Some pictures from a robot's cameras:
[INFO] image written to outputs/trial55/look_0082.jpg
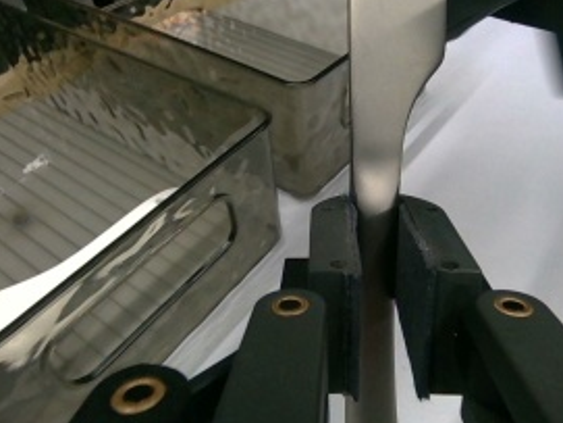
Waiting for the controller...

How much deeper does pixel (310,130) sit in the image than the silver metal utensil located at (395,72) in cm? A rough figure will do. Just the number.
14

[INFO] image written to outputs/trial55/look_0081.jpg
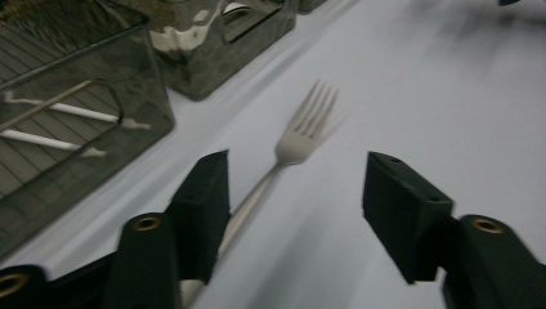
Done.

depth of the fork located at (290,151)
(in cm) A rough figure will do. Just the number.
19

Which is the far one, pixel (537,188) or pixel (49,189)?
pixel (537,188)

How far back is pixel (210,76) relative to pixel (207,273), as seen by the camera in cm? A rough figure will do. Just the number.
14

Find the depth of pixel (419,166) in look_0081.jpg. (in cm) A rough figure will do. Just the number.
19

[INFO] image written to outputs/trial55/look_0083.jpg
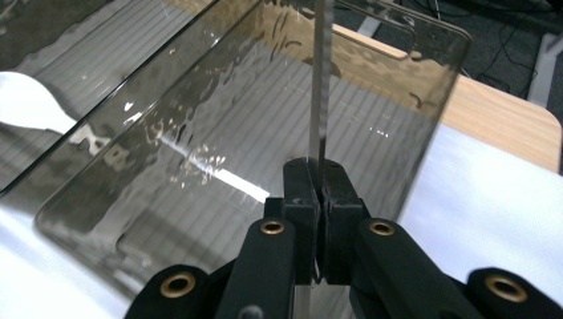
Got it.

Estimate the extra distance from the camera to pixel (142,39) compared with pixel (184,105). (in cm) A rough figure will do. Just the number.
10

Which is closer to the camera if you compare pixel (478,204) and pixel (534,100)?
pixel (478,204)

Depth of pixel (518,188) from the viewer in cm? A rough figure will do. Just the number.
24

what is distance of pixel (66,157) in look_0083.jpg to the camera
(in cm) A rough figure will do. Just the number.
16

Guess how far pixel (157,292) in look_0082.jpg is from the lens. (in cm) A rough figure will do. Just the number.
19

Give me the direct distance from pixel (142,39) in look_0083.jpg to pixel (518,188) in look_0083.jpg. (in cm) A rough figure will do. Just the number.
37

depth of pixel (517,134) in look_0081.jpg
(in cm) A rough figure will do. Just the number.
21

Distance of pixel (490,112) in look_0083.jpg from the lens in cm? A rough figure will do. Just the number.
29

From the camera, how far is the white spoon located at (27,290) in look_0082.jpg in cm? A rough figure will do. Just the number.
22

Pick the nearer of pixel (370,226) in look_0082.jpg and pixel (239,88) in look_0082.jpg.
pixel (370,226) in look_0082.jpg

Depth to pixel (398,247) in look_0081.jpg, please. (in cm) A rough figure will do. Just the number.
8

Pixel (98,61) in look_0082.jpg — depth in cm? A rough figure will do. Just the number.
26

